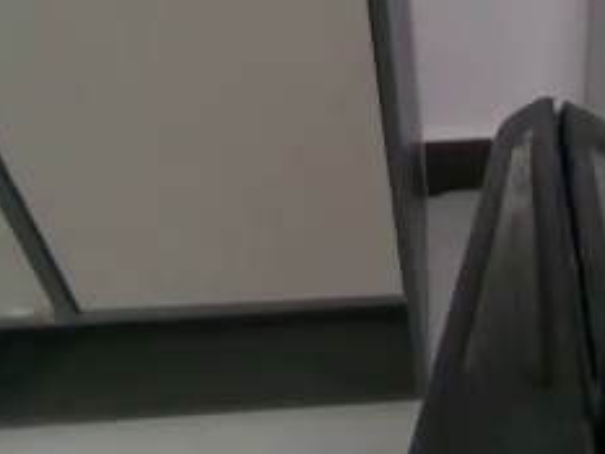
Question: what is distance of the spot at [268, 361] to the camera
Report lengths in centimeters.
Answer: 57.5

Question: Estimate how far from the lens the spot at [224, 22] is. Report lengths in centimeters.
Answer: 38.7

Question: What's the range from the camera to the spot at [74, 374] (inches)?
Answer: 23.9

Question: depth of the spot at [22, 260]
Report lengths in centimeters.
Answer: 49.6

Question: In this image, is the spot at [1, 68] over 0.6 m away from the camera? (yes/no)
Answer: no

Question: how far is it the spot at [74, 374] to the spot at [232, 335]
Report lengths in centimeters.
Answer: 10.5

